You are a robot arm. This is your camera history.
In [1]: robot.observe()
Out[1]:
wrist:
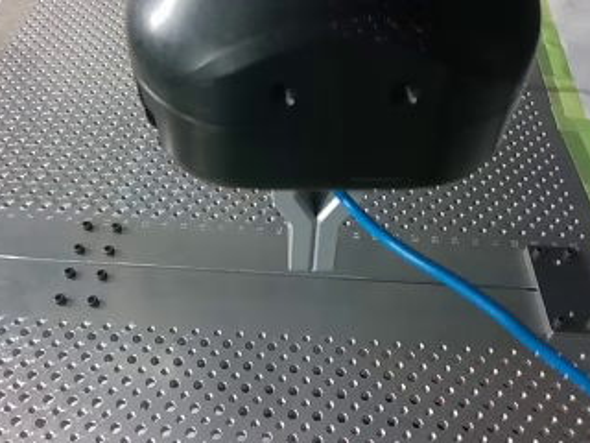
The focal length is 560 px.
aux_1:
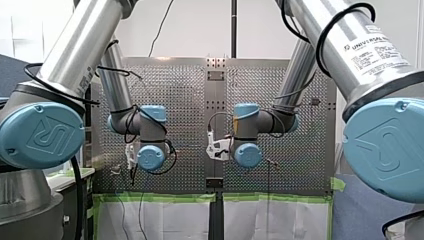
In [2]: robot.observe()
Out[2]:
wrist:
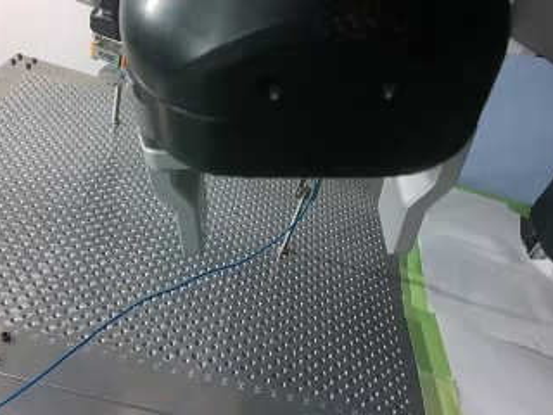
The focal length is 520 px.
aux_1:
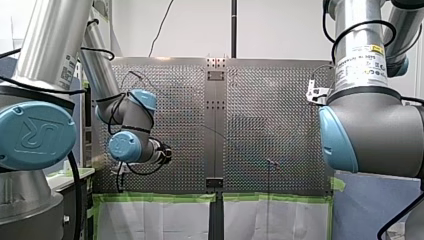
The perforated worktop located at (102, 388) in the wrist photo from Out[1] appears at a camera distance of 0.456m.
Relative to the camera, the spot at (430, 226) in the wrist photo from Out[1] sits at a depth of 0.594m.
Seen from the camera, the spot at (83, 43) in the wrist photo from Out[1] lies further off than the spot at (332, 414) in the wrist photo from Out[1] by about 0.336m.
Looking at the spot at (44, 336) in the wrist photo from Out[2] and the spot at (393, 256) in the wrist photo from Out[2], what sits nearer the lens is the spot at (44, 336) in the wrist photo from Out[2].
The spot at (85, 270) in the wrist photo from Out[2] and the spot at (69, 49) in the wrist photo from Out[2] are 1.069m apart.
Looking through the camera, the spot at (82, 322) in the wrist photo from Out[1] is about 0.496m away.
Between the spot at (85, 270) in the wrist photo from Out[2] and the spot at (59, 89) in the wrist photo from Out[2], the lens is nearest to the spot at (85, 270) in the wrist photo from Out[2].
